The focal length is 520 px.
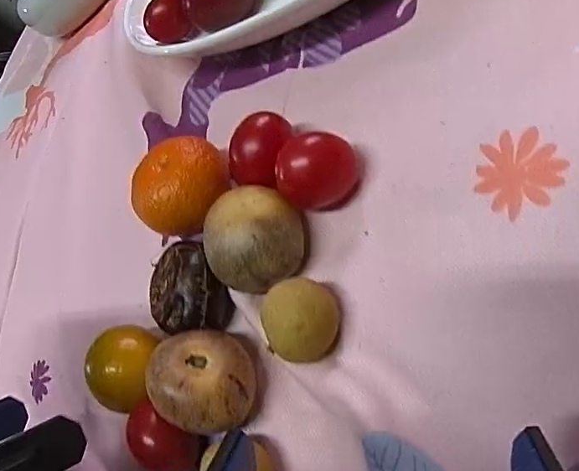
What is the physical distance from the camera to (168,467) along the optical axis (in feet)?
0.61

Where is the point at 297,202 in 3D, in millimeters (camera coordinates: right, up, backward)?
(3, 12, -194)

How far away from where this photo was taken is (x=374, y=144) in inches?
7.91

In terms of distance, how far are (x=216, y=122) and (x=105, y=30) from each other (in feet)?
0.76

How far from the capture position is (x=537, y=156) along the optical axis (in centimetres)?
15.9

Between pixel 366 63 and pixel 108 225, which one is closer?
pixel 366 63

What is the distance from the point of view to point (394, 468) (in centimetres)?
15.0

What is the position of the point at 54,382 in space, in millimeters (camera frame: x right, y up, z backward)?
(-144, -81, -277)

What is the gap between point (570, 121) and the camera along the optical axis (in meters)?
0.16

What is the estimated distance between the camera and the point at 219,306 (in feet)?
0.67

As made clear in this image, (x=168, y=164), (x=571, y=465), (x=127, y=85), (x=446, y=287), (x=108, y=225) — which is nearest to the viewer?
(x=571, y=465)

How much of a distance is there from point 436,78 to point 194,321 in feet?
0.45

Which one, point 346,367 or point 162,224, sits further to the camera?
point 162,224

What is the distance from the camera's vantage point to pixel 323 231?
20.0 centimetres

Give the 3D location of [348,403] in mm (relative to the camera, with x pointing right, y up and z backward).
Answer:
(19, -57, -167)

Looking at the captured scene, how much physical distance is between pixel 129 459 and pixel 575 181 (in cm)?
22.3

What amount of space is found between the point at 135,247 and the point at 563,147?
210 mm

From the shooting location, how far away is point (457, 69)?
192mm

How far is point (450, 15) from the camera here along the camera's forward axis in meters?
0.20

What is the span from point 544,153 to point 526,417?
8.8 cm

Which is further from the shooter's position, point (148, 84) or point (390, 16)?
point (148, 84)

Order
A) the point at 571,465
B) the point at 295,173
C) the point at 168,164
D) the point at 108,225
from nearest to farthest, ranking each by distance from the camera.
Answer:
the point at 571,465
the point at 295,173
the point at 168,164
the point at 108,225

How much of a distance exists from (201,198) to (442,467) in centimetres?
14.1
